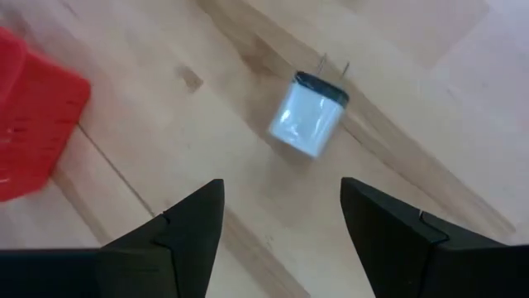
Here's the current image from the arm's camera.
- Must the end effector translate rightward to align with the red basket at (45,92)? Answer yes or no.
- no
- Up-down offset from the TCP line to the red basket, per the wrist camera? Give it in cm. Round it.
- up 3 centimeters
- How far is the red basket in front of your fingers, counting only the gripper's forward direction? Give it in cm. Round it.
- around 6 centimeters
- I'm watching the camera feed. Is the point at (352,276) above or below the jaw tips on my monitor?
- below
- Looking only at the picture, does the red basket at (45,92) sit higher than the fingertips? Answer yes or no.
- yes
